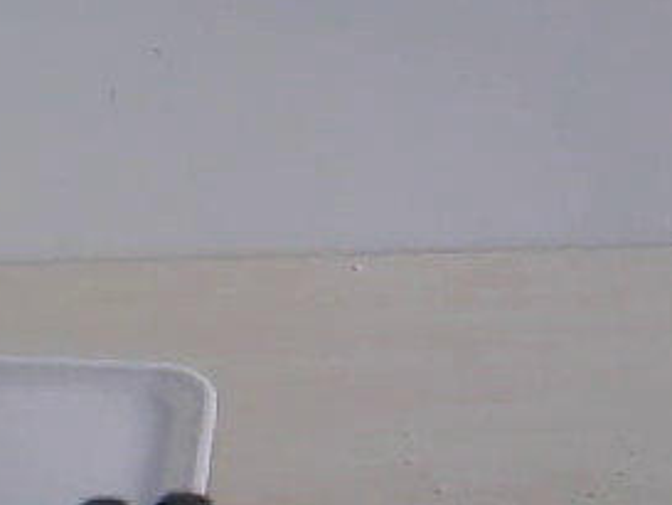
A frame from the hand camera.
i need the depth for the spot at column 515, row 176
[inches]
Somewhere near 27.9 in.
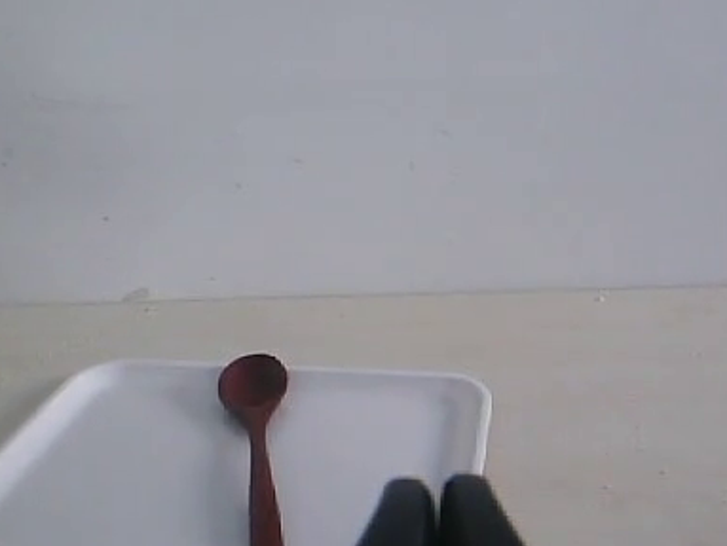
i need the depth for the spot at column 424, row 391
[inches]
Somewhere near 22.3 in.
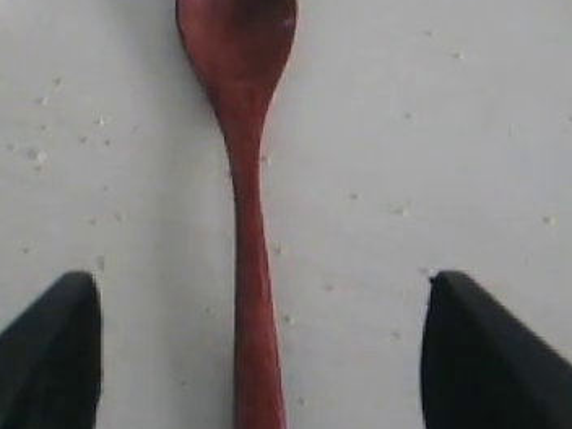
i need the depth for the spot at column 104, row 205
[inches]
Somewhere near 10.4 in.
